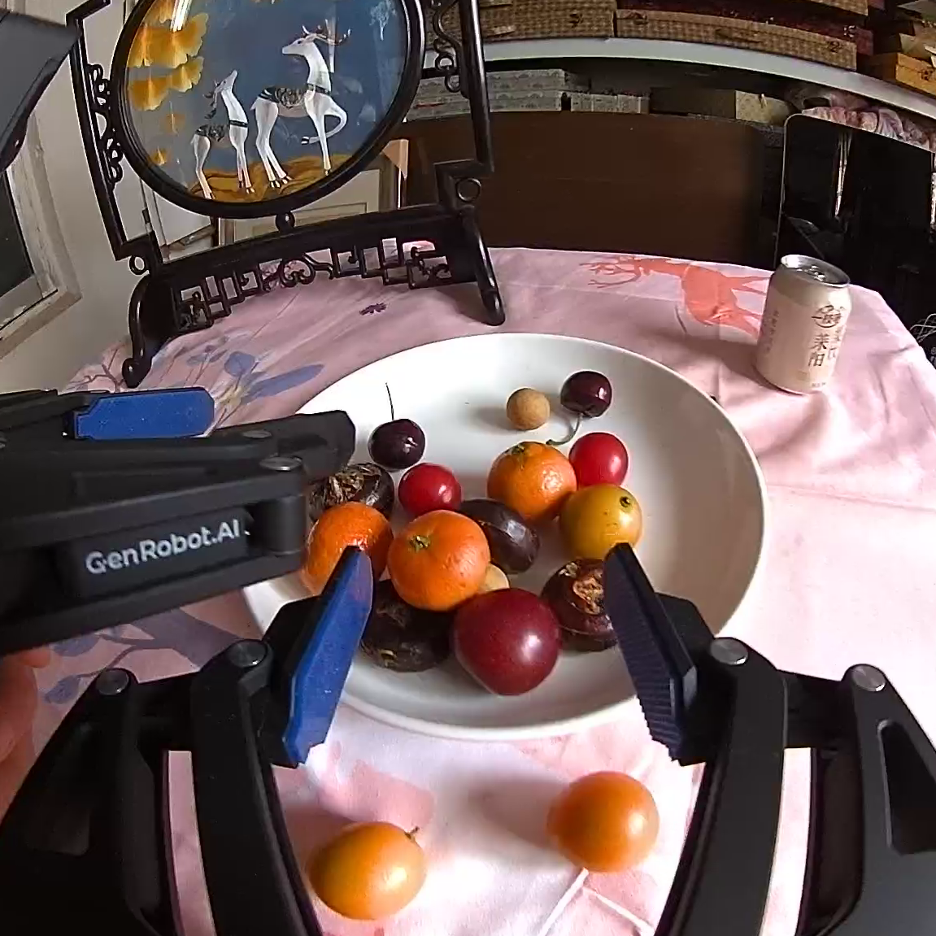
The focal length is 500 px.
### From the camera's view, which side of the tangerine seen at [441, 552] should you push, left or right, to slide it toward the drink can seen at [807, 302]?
left

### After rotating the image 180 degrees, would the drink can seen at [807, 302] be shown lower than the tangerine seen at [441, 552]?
yes

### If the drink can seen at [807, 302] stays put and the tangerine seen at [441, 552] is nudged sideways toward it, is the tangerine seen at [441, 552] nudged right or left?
right

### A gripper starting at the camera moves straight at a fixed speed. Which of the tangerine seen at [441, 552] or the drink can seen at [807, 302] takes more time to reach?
the drink can

